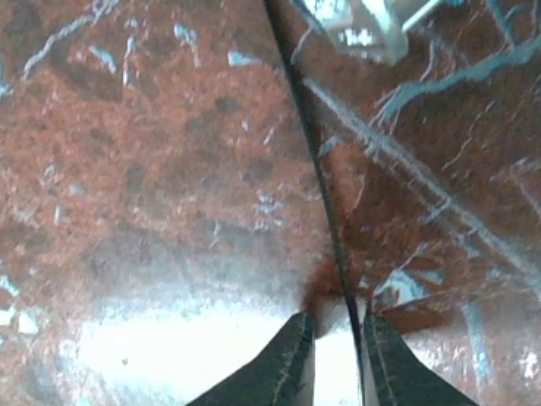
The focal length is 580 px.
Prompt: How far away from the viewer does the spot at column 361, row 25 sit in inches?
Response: approximately 3.6 inches

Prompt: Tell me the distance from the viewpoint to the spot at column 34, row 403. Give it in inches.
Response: approximately 7.1 inches

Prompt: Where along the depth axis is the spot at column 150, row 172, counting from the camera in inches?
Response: approximately 5.8 inches

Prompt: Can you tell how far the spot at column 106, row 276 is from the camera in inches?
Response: approximately 6.3 inches

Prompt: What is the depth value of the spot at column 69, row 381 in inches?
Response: approximately 6.9 inches

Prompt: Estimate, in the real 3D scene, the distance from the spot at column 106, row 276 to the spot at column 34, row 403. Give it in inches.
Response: approximately 2.2 inches

